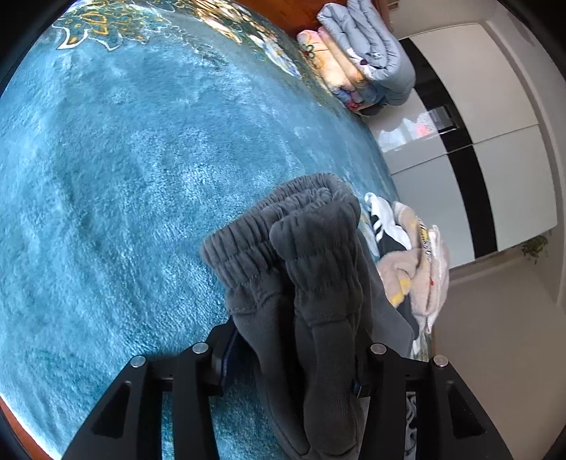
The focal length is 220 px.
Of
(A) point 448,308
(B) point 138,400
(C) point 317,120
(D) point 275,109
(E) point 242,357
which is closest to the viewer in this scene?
(B) point 138,400

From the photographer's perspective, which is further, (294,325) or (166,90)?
(166,90)

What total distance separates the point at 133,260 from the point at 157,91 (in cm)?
11.8

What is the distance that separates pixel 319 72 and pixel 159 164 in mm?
961

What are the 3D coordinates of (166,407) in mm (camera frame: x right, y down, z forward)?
(-52, 70, 64)

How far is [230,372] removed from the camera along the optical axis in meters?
0.075

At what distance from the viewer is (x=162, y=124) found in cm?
10.2

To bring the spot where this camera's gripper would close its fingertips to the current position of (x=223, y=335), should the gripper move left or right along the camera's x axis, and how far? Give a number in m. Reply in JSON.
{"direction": "left", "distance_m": 0.027}

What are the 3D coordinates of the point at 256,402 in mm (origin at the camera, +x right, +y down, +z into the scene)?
(-17, 90, 101)

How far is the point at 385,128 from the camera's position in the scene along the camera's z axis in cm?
146.8

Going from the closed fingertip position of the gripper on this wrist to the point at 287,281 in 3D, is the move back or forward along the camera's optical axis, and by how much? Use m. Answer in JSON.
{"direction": "back", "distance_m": 0.042}

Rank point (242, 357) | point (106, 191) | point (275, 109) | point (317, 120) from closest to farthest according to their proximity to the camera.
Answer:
point (106, 191) → point (242, 357) → point (275, 109) → point (317, 120)

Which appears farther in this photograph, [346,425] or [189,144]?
[189,144]

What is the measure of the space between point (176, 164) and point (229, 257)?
2.65 inches

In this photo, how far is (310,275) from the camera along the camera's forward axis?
80mm

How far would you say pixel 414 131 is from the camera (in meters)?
1.363

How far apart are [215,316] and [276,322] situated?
0.038m

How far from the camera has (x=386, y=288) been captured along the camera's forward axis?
1.077 ft

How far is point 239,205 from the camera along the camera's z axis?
0.140 m

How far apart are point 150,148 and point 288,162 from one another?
6.03 inches

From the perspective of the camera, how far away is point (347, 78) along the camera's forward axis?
27.05 inches

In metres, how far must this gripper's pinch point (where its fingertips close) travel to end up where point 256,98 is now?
0.230

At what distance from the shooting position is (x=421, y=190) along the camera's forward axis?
155.8 centimetres

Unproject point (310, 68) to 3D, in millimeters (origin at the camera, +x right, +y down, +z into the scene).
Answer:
(90, -672, 613)

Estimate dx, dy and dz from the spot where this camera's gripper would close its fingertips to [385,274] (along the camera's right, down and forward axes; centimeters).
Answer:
(16.6, 1.2, 20.5)

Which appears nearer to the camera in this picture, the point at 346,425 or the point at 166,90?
the point at 346,425

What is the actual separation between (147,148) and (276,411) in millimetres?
150
